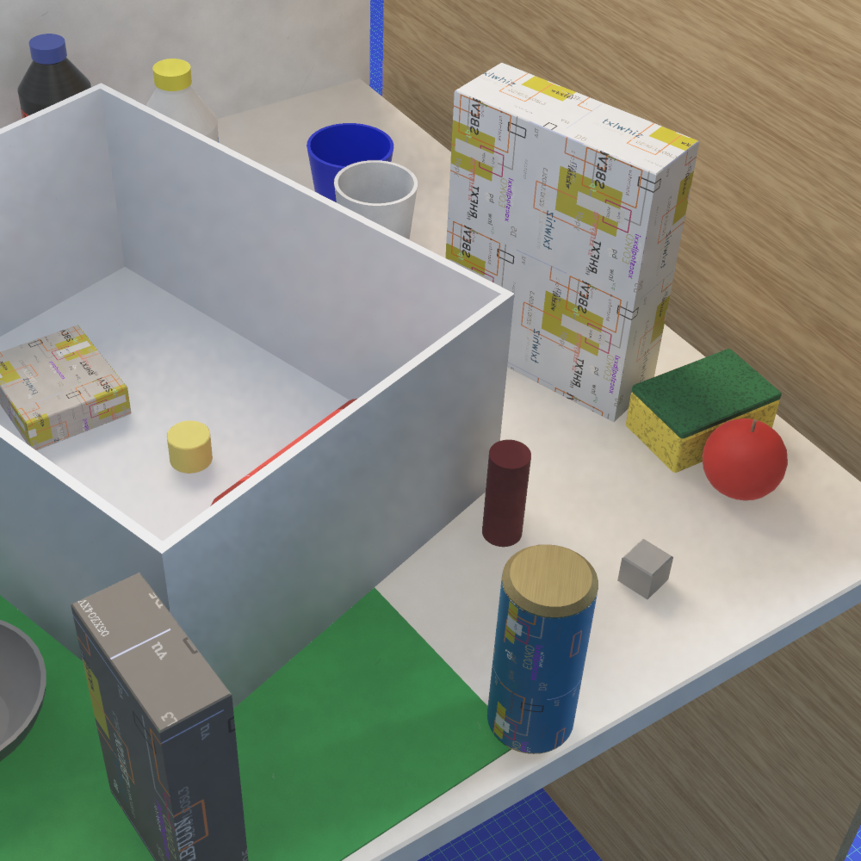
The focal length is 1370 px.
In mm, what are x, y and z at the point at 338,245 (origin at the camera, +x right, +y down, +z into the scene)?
(-64, -129, 960)

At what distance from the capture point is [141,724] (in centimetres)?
65.1

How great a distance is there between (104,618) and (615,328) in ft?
1.530

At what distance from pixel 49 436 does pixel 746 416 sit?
1.671ft

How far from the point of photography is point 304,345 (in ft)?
3.446

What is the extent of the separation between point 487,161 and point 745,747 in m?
0.673

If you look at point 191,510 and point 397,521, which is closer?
point 397,521

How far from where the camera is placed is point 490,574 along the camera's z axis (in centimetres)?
92.9

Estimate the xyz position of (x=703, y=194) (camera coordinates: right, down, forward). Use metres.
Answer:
(0.220, -0.190, 1.105)

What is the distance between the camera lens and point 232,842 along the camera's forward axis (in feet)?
2.368

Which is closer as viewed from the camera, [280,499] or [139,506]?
[280,499]

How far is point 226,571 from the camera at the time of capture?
75.8cm

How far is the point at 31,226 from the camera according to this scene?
106.1cm

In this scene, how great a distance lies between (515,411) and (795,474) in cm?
21.4

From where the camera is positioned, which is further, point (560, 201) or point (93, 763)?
point (560, 201)

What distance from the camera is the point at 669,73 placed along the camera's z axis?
108.8 centimetres

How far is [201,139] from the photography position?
100.2 cm
